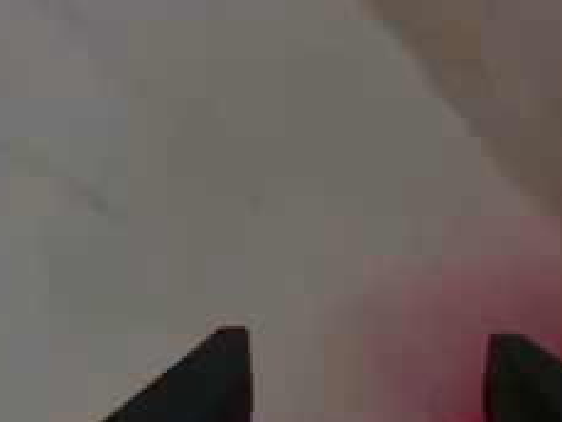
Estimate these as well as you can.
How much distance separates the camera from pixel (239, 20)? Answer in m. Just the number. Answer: 0.140
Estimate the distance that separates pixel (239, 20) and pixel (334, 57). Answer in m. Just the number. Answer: 0.018
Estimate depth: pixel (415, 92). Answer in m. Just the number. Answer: 0.139
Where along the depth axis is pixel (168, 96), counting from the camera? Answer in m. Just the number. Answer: 0.146
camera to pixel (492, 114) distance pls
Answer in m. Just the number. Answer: 0.139
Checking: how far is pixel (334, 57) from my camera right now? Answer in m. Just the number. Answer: 0.140
